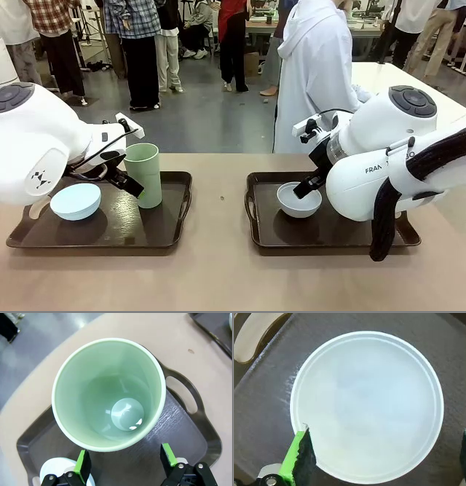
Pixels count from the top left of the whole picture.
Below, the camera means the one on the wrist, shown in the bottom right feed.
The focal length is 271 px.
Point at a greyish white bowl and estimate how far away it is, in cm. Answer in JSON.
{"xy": [366, 407], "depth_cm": 22.7}
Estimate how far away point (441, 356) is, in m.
0.265
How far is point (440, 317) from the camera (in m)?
0.272
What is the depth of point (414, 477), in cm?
24.0
